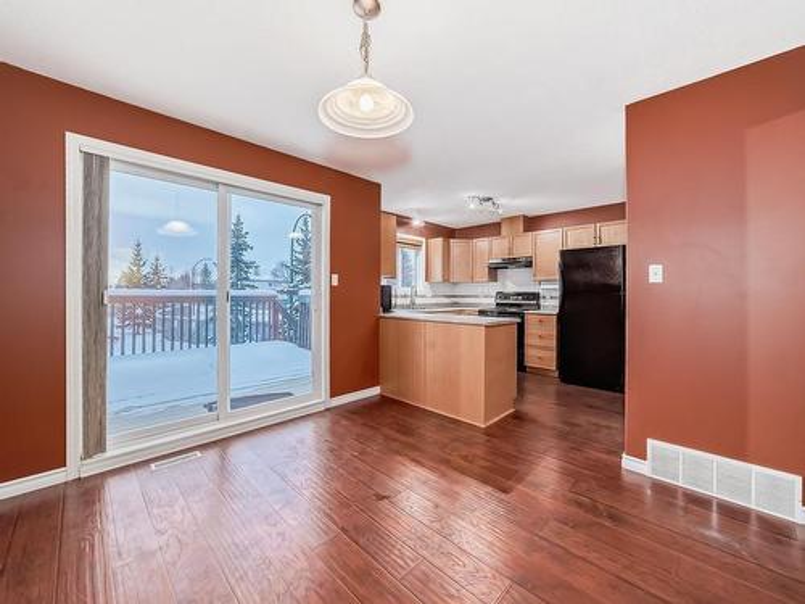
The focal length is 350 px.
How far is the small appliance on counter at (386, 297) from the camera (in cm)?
457.8
